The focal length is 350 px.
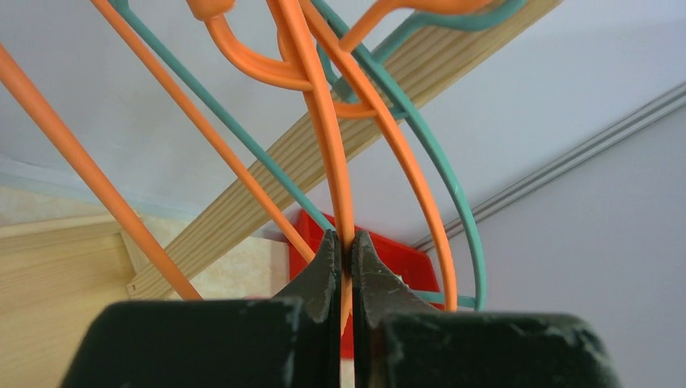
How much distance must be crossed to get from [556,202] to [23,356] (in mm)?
920

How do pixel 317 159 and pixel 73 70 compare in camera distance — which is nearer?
pixel 317 159

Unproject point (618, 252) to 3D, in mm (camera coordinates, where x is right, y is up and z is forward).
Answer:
(522, -114, 669)

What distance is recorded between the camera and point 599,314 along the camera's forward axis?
2.181 feet

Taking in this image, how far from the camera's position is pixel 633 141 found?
0.70 m

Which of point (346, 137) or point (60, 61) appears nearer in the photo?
point (346, 137)

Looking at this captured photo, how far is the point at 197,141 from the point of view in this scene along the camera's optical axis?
0.52 meters

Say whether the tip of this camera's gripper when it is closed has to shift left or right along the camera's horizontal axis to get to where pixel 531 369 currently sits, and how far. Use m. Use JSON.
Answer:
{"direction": "right", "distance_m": 0.016}

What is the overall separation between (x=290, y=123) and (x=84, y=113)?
26.6 cm

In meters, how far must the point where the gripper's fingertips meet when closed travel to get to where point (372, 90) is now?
0.07

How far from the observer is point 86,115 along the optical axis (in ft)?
1.46

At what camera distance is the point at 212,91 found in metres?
0.46

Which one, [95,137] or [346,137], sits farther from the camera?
[95,137]

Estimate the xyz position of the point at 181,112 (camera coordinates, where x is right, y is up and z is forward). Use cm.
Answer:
(-23.1, 11.2, 48.0)

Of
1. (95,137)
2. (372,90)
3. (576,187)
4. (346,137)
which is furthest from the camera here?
(576,187)

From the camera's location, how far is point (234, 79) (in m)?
0.46

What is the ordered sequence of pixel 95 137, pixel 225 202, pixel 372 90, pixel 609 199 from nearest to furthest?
pixel 372 90 → pixel 225 202 → pixel 95 137 → pixel 609 199

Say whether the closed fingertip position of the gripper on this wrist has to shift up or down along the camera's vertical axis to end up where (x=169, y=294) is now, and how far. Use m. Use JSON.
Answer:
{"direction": "down", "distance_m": 0.107}

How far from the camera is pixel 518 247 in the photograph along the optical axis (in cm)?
80.4

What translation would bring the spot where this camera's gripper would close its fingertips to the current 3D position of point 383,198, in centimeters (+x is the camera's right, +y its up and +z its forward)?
(7.4, 1.0, 60.7)

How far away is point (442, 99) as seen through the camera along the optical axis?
22.05 inches

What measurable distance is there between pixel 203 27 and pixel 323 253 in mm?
384

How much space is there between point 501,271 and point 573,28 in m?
0.53

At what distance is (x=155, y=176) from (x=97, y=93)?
0.16 meters

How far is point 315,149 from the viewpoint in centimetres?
26.0

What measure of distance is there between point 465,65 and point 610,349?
0.71 m

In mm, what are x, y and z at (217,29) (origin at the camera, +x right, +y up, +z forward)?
(-37, 46, 98)
